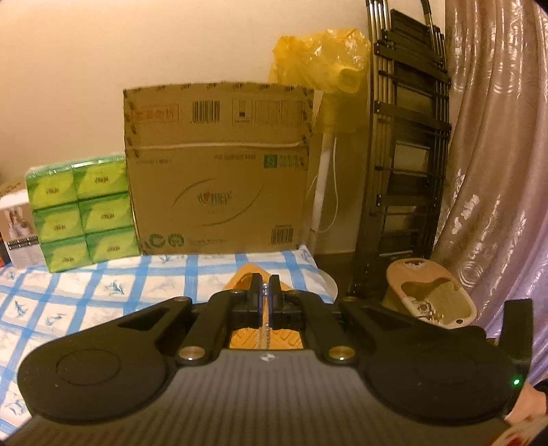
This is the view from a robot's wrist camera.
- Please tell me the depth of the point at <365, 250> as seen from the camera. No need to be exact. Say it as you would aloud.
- one hundred seven centimetres
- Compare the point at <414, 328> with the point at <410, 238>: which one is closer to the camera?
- the point at <414, 328>
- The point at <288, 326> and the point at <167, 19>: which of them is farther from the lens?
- the point at <167, 19>
